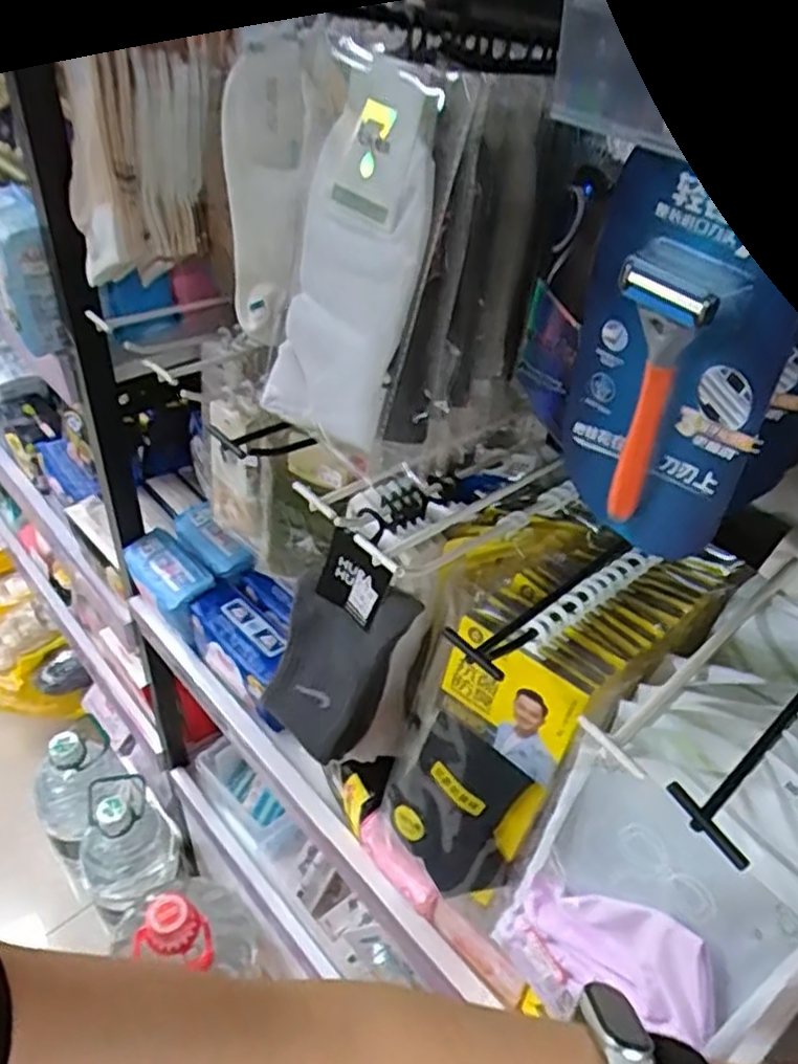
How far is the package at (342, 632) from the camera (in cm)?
58.5
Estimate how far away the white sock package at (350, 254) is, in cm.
42.7
